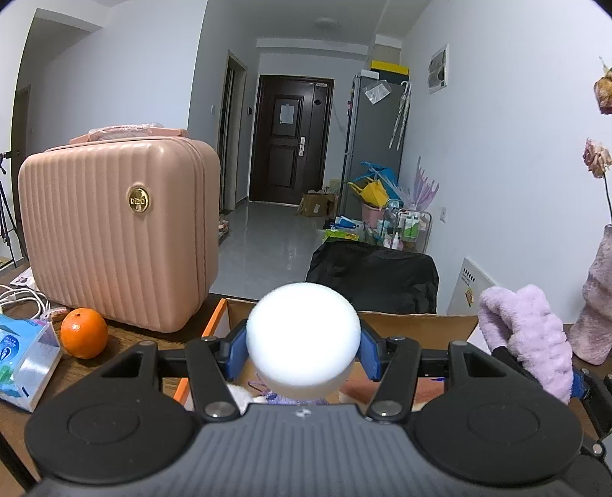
How distant is the round white sponge puff at <303, 338> from the point at <420, 185>? Answer in centimeters. Answer in JSON. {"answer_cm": 218.1}
How distant is the open cardboard box at <413, 325> from the point at <197, 178>? Answer in centimeters. Answer in JSON. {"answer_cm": 30.0}
How distant is the point at <205, 70> from the pink ribbed case at <119, 237>? Answer in centimeters. Answer in JSON. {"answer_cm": 272.0}
How distant is the point at <340, 277> from the orange at <84, 333>? Answer in centimeters. Answer in JSON. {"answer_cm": 93.8}
